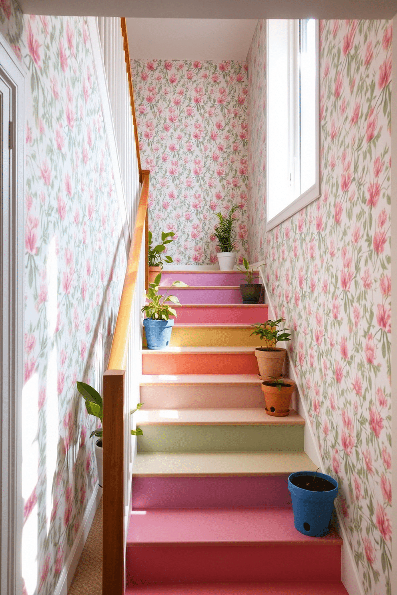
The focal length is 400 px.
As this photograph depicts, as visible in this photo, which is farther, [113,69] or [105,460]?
[113,69]

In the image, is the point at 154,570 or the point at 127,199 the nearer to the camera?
the point at 154,570

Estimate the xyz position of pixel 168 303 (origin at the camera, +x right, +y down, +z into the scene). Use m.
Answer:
(-0.24, 0.05, 3.16)

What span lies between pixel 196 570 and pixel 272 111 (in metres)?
3.13

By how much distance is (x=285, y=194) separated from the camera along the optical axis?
320 centimetres

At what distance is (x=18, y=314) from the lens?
1066mm

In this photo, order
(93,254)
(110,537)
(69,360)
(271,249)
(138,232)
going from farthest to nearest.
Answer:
(271,249) → (138,232) → (93,254) → (69,360) → (110,537)

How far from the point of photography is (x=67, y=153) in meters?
1.53

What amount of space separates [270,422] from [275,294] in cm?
112

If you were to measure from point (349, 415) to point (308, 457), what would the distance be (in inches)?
20.3

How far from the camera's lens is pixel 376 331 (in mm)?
1333

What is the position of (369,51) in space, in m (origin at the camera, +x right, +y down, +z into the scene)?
(0.58, -0.84, 1.36)

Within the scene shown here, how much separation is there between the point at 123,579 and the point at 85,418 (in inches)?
27.1

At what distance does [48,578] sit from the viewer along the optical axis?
1329 mm

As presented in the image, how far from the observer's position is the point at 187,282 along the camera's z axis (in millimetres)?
3623

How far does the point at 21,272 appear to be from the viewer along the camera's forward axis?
109 centimetres

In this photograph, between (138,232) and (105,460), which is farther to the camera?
(138,232)

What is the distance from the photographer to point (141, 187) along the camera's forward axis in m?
3.36

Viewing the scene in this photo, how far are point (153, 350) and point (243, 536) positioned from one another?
3.93ft

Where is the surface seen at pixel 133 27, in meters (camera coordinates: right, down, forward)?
(-0.61, -2.57, 3.80)

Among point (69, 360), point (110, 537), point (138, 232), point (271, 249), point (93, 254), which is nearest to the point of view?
point (110, 537)

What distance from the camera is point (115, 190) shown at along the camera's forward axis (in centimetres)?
246

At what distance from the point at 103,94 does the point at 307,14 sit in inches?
49.1
